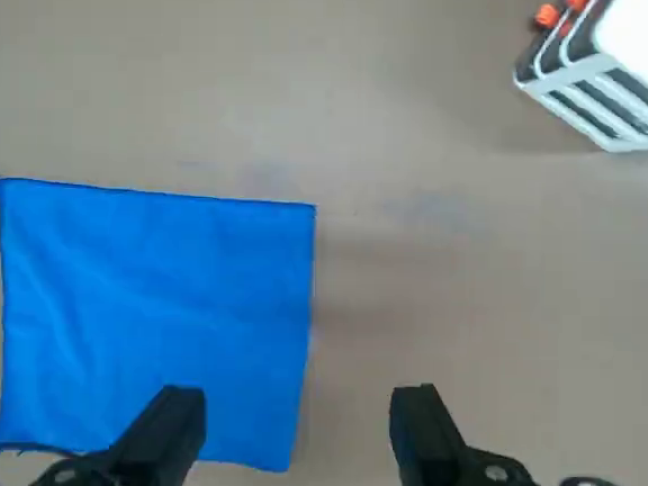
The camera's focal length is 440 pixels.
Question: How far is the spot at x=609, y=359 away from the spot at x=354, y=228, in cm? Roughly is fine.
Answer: 38 centimetres.

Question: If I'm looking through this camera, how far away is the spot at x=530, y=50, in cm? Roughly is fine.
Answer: 49 centimetres.

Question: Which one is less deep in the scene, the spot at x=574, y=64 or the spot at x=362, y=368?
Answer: The spot at x=574, y=64.

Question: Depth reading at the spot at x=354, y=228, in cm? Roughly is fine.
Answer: 53 centimetres.

